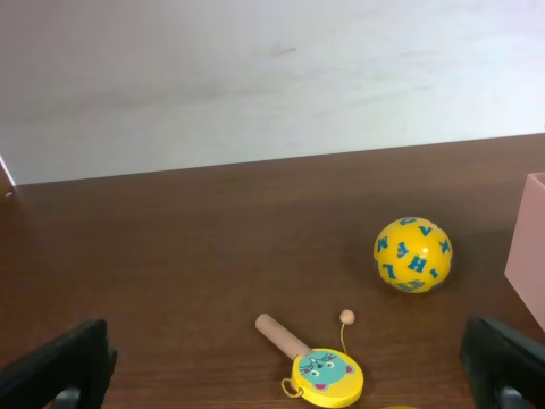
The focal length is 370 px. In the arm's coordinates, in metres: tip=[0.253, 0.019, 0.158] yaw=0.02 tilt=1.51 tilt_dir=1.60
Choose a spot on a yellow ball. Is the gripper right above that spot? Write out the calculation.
Yellow ball: at (411, 251)
Where the gripper would land: below the picture
Gap right in the picture ≈ 0.088 m
Gap up in the picture ≈ 0.188 m
Picture right, in the arm's axes = (cos(yaw), sin(yaw)) = (cos(0.02), sin(0.02)) = (1.000, 0.020)
Picture up, in the arm's axes = (-sin(yaw), cos(yaw)) = (-0.020, 1.000)
Move = gap right × picture right + gap up × picture up = 0.088 × (1.000, 0.020) + 0.188 × (-0.020, 1.000) = (0.084, 0.190) m
New position = tip + move = (0.253, 0.019) + (0.084, 0.190) = (0.337, 0.209) m
Distance to move = √(0.084² + 0.190²) = 0.208 m
Lined up (within 0.02 m)? 0.208 ≥ 0.02, so no
